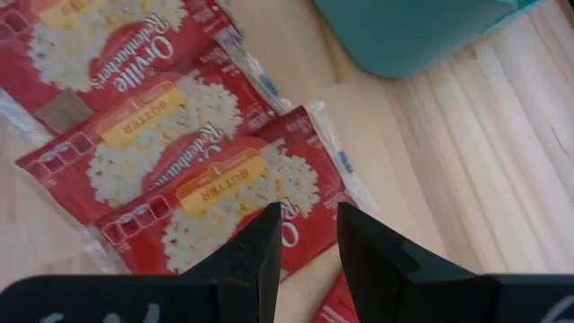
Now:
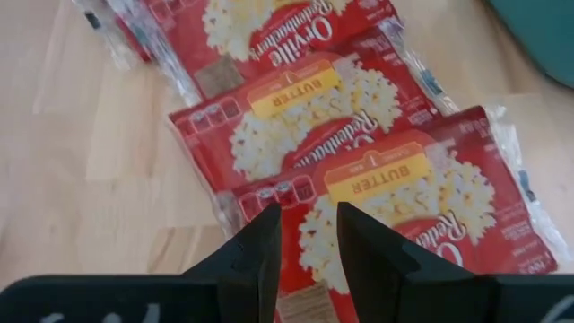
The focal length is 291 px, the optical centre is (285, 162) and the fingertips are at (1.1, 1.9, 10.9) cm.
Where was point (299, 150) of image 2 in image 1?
[155, 170]
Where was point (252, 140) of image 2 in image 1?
[109, 169]
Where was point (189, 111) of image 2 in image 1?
[38, 154]
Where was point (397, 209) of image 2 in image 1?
[243, 206]
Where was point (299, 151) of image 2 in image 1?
[156, 171]
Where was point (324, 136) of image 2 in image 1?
[177, 153]
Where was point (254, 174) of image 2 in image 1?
[117, 201]
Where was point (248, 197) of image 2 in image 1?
[110, 225]
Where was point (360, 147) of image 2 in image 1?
[210, 157]
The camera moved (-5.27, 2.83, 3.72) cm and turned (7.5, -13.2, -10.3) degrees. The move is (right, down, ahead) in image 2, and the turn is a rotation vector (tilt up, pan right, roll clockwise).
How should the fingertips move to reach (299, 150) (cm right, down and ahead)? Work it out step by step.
In image 1: (155, 170)
Lens distortion: small
Corrected for the turn = (155, 170) rotated by (-7.5, 13.2, 10.3) degrees = (226, 190)
Disparity in x = 226 - 299 = -73 px
Pixels from centre = 226 - 285 = -59 px
Depth = (focal length × move right - pixels from centre × move ahead) / disparity = (291 × (-5.27) - (-59) × 3.72) / (-73) = (-1533.57 - (-219.48)) / (-73) = -1314.09 / (-73) = 18.0 cm
Right of the camera = (x - centre x) × depth / focal length = (299 - 285) × 18.0 / 291 = 0.9 cm
Down from the camera = (y - centre y) × depth / focal length = (150 - 162) × 18.0 / 291 = -0.7 cm
From the fingertips = (right, down, depth) - fingertips = (0.9, -0.7, 18.0) - (1.1, 1.9, 10.9) = (-0.2, -2.6, 7.1) cm
Between the fingers? no
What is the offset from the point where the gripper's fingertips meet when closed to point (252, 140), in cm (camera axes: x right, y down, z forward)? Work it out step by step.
In image 1: (109, 169)
Lens distortion: small
Corrected for the turn = (109, 169) rotated by (-7.5, 13.2, 10.3) degrees = (188, 182)
Disparity in x = 188 - 252 = -64 px
Pixels from centre = 188 - 285 = -97 px
Depth = (focal length × move right - pixels from centre × move ahead) / disparity = (291 × (-5.27) - (-97) × 3.72) / (-64) = (-1533.57 - (-360.84)) / (-64) = -1172.73 / (-64) = 18.3 cm
Right of the camera = (x - centre x) × depth / focal length = (252 - 285) × 18.3 / 291 = -2.1 cm
Down from the camera = (y - centre y) × depth / focal length = (140 - 162) × 18.3 / 291 = -1.4 cm
From the fingertips = (right, down, depth) - fingertips = (-2.1, -1.4, 18.3) - (1.1, 1.9, 10.9) = (-3.2, -3.3, 7.4) cm
Between the fingers? no
